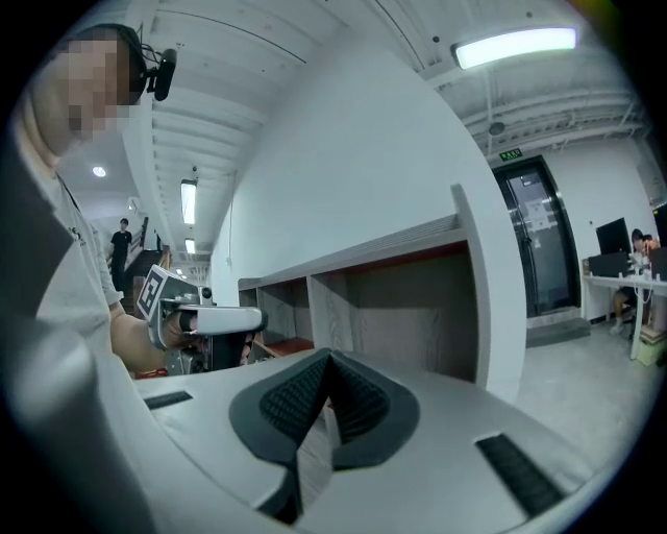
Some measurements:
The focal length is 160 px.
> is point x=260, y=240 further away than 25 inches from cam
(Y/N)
Y
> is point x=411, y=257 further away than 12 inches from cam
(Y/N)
N
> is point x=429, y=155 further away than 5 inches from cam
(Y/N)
Y
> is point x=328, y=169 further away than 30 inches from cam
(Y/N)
N
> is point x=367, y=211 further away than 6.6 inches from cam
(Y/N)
Y
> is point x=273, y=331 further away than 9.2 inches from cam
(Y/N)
Y
